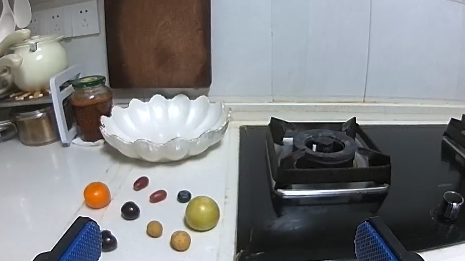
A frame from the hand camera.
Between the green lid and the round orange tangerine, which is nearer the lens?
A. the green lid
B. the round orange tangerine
B
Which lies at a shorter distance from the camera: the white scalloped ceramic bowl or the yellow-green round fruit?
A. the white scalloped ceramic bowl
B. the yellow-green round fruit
B
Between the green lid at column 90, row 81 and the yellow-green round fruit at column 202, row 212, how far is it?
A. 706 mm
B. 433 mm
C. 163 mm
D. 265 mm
B
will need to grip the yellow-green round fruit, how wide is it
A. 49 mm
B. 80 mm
A
